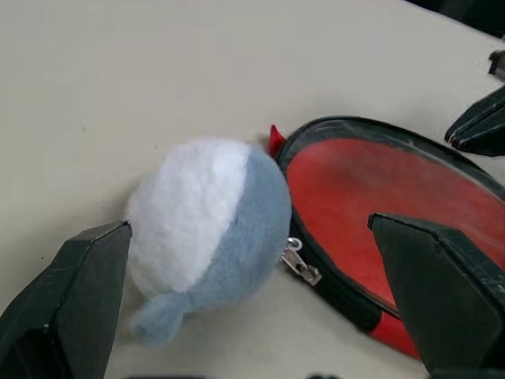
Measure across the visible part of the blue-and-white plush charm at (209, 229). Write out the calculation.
Real span ≈ 6.2 cm
Endpoints: (209, 138), (209, 309)
Span in the image = 309 - 138 = 171 px
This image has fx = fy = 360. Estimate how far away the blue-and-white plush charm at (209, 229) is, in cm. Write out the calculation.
Depth = focal length * real span / span in the image = 360 * 6.2 / 171 = 13.1 cm
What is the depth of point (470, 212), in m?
0.24
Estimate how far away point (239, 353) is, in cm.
14.8
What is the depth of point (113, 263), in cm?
8.8
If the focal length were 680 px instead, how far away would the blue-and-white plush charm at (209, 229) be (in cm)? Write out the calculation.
Depth = focal length * real span / span in the image = 680 * 6.2 / 171 = 24.7 cm
